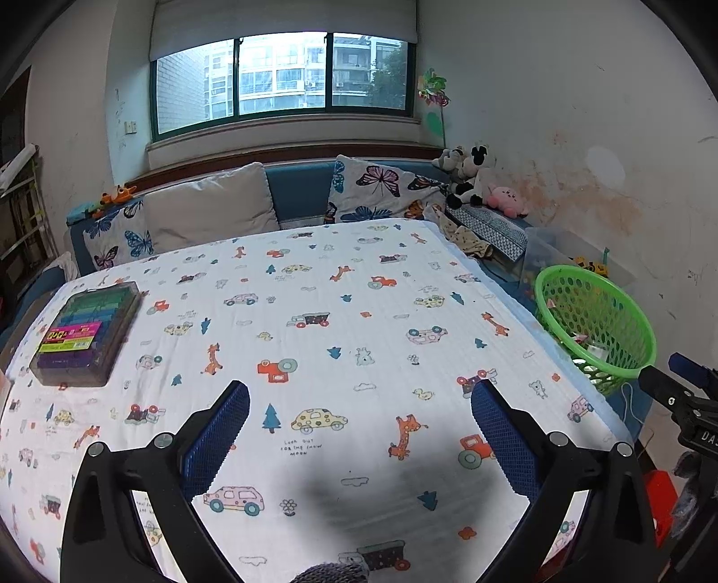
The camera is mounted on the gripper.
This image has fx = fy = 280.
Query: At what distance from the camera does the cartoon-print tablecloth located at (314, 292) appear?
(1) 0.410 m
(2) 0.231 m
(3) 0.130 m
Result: (1) 0.410 m
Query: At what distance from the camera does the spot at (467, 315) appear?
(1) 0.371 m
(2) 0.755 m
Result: (1) 0.371 m
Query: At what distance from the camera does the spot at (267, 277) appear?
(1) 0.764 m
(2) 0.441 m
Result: (2) 0.441 m
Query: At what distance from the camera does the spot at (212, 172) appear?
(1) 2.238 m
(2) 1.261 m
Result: (2) 1.261 m
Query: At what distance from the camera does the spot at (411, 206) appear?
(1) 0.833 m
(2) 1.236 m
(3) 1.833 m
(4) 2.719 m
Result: (2) 1.236 m
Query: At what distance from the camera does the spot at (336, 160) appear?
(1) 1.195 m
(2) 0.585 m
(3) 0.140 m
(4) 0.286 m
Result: (1) 1.195 m
